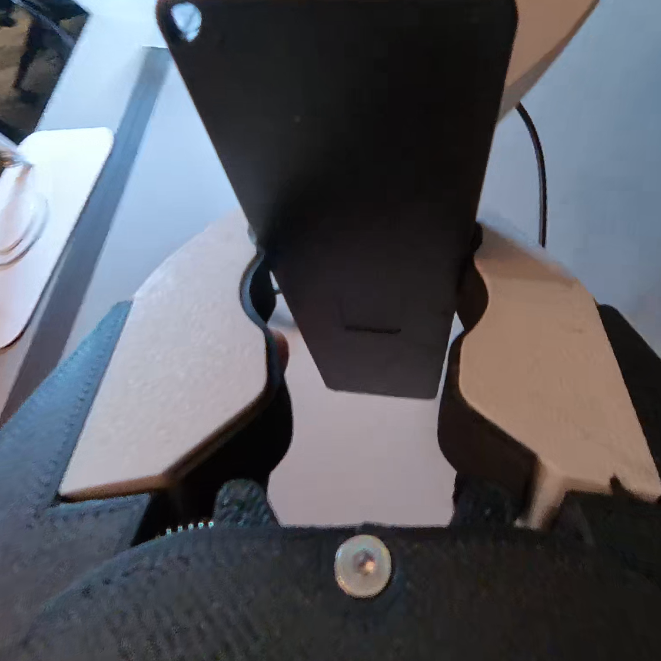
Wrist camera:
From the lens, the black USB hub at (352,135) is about 7.0 cm away.
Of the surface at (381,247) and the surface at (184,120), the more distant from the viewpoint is the surface at (184,120).
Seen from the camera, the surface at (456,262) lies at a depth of 9.9 cm.
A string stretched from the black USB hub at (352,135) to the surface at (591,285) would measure 20.0 cm.
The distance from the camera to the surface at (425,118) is 6.5 cm.
